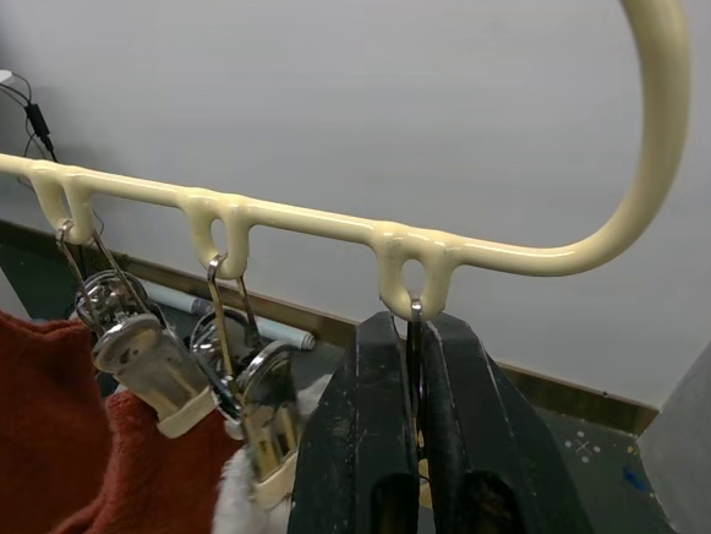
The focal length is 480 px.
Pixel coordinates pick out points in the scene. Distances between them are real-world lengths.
From the spot at (645,67), how far is the spot at (459,381)? Answer: 5.4 cm
Tell me the distance between the camera and the spot at (157,442). Answer: 12.0 cm
Which one's nearer, the spot at (246,370) or the spot at (645,67)? Answer: the spot at (645,67)
I'm checking: the spot at (459,381) further than 4 cm from the camera? Yes or no? Answer: yes
How much distance separates the camera from the spot at (275,383)? Answer: 10.8 cm
Give me the range from the camera to the spot at (471,349). Answer: 8.0 cm
Are the camera and the spot at (496,421) less than 9 cm apart? Yes or no? Answer: yes
